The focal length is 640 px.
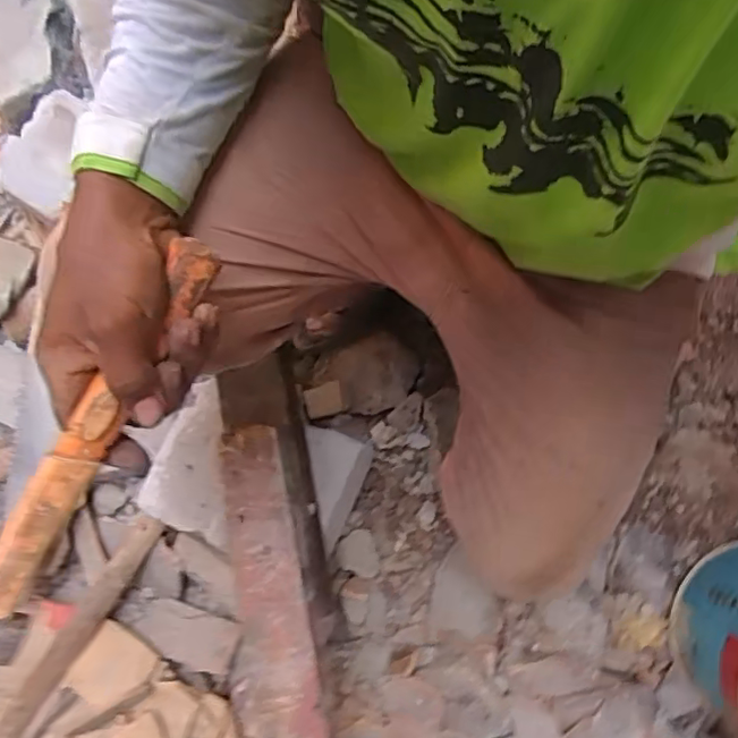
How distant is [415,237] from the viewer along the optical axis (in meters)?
0.47

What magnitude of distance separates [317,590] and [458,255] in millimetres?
328

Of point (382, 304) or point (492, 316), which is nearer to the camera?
point (492, 316)

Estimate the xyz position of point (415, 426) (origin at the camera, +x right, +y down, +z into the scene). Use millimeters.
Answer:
(59, 69, 740)

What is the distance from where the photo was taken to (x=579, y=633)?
612mm

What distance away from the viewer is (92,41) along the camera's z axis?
1.02m

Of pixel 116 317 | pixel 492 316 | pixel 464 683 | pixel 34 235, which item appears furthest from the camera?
pixel 34 235

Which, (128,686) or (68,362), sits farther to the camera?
(128,686)

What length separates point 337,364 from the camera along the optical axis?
790 millimetres

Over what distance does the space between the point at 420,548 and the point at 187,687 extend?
28.9cm

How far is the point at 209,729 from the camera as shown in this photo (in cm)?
68.8

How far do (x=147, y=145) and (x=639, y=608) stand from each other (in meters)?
0.58

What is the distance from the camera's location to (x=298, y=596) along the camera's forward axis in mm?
558

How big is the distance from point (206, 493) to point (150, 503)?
0.06m

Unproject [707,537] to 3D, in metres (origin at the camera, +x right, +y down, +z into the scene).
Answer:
(0.350, 0.174, 0.606)

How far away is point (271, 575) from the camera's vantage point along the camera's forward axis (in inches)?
22.07

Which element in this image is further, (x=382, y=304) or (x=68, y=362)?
(x=382, y=304)

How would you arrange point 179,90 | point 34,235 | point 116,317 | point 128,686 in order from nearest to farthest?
1. point 116,317
2. point 179,90
3. point 128,686
4. point 34,235

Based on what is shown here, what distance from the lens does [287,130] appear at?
0.45 m

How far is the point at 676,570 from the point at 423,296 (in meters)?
0.40

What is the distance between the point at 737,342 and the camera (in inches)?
25.67

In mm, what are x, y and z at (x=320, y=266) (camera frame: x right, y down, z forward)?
(-31, -72, 472)

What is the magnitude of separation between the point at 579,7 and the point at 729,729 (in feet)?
2.24
